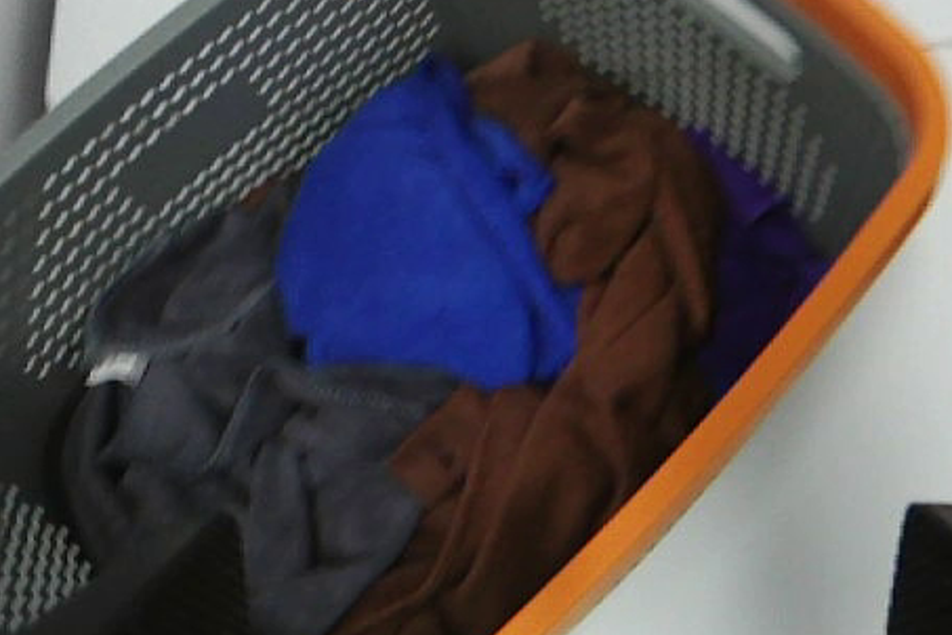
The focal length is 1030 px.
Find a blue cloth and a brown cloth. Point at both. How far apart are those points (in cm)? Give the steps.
Blue cloth: pixel (408, 265), depth ≈ 46.0 cm
Brown cloth: pixel (515, 469), depth ≈ 41.0 cm
Gap across the image ≈ 9.7 cm
Depth gap = 46.0 − 41.0 = 5.0 cm
Distance = √(gap across the image² + depth gap²) = √(9.7² + 5.0²) = 10.9 cm
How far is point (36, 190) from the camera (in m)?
0.408
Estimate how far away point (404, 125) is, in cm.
47.2
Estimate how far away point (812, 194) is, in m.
0.439
